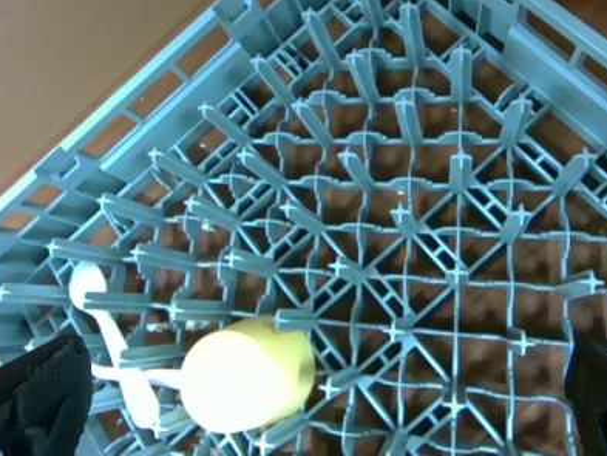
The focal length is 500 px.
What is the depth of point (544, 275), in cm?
36.7
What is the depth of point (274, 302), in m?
0.404
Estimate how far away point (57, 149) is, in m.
0.388
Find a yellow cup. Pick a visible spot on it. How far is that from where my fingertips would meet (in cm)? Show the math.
Where the fingertips would meet: at (327, 360), depth: about 9.5 cm
Yellow cup: at (249, 368), depth: about 29.4 cm
Forward = object depth - fingertip depth = 29.4 - 9.5 = 19.9 cm
Right of the fingertips: about -4.6 cm
Down from the fingertips: about 7.8 cm
Total distance = sqrt(forward^2 + right^2 + down^2) = sqrt(19.9^2 + (-4.6)^2 + 7.8^2) = 21.9 cm
